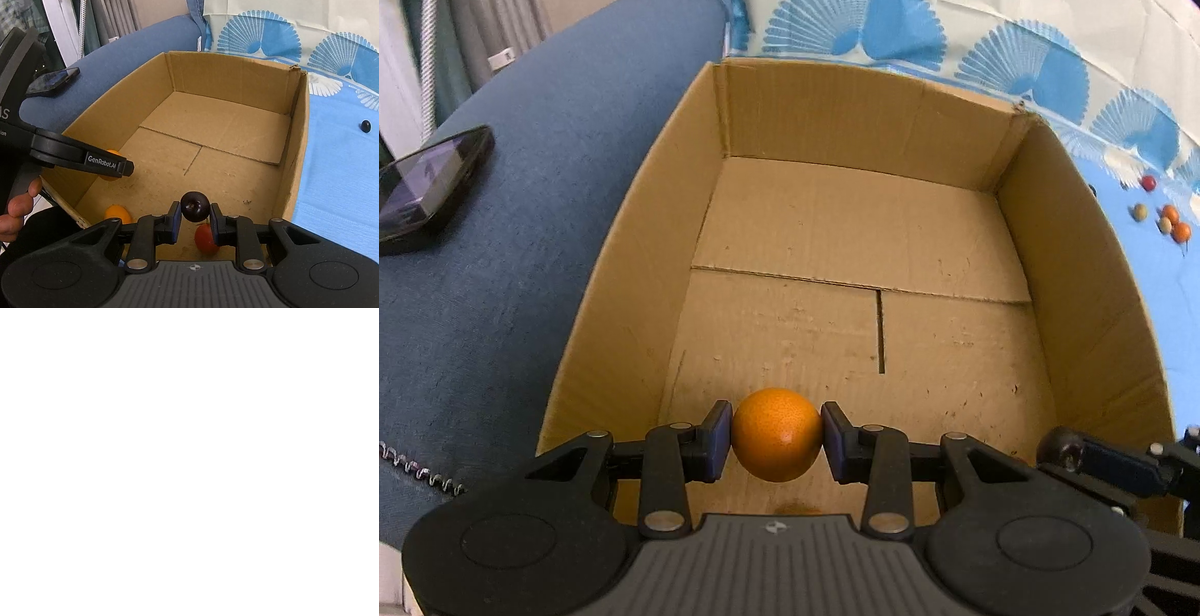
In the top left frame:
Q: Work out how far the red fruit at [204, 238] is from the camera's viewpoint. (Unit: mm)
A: Maybe 198 millimeters.
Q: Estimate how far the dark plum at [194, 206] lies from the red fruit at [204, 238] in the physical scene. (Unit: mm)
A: approx 88 millimeters
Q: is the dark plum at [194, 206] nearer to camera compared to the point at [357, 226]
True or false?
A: True.
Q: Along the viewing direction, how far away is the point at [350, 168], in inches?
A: 10.5 inches.
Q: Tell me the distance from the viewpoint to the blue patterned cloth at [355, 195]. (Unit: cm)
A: Estimated at 23.2 centimeters.
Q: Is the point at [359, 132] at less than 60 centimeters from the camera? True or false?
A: True.
